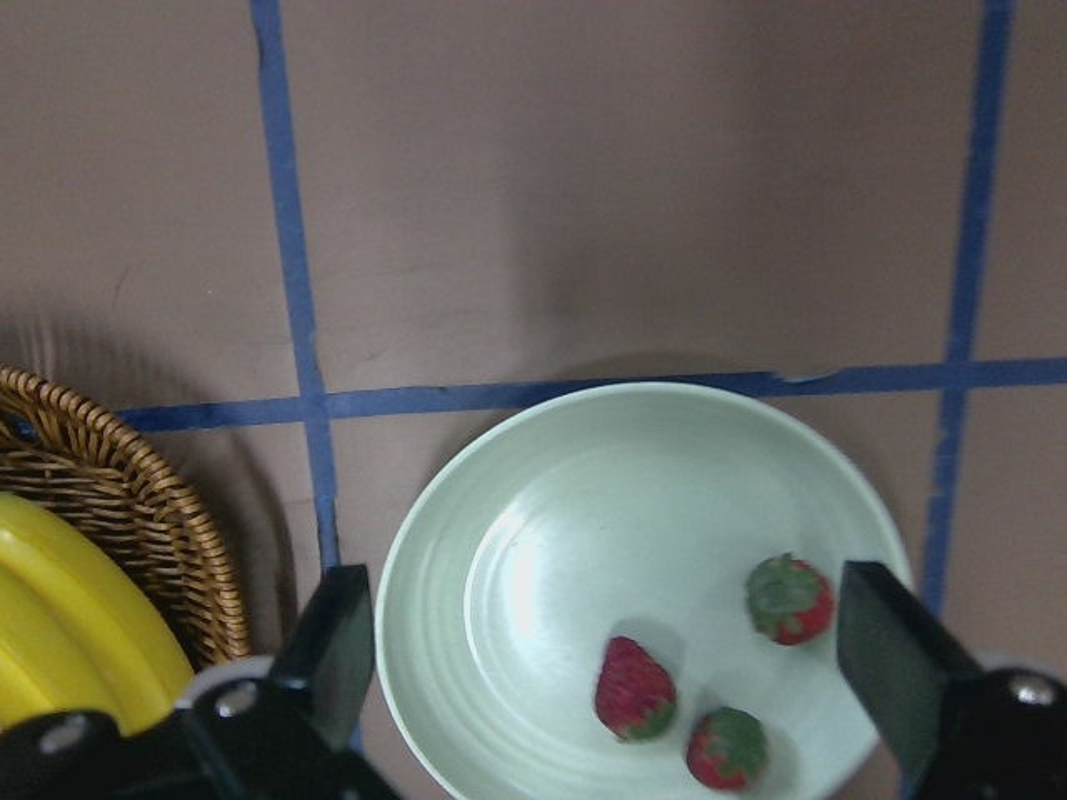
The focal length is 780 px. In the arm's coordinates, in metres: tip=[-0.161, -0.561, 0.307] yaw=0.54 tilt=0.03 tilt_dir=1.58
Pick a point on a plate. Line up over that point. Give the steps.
Plate: pixel (617, 509)
Spot straight below the gripper: (578, 430)
Gap right in the image ≈ 0.016 m
Gap up in the image ≈ -0.035 m
Image right, in the arm's axes = (cos(yaw), sin(yaw)) = (cos(0.54), sin(0.54)) = (0.858, 0.514)
Image up, in the arm's axes = (-sin(yaw), cos(yaw)) = (-0.514, 0.858)
Move = gap right · image right + gap up · image up = 0.016 · (0.858, 0.514) + (-0.035) · (-0.514, 0.858) = (0.032, -0.022) m
New position = tip + move = (-0.161, -0.561) + (0.032, -0.022) = (-0.129, -0.583) m
Distance to move = √(0.032² + (-0.022)²) = 0.039 m
Already lined up (within 0.02 m)? 0.039 ≥ 0.02, so no
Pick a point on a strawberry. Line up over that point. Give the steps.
Strawberry: pixel (636, 687)
Spot straight below the gripper: (578, 430)
Gap right in the image ≈ 0.022 m
Gap up in the image ≈ -0.105 m
Image right, in the arm's axes = (cos(yaw), sin(yaw)) = (cos(0.54), sin(0.54)) = (0.858, 0.514)
Image up, in the arm's axes = (-sin(yaw), cos(yaw)) = (-0.514, 0.858)
Move = gap right · image right + gap up · image up = 0.022 · (0.858, 0.514) + (-0.105) · (-0.514, 0.858) = (0.073, -0.079) m
New position = tip + move = (-0.161, -0.561) + (0.073, -0.079) = (-0.088, -0.640) m
Distance to move = √(0.073² + (-0.079)²) = 0.108 m
Already lined up (within 0.02 m)? 0.108 ≥ 0.02, so no
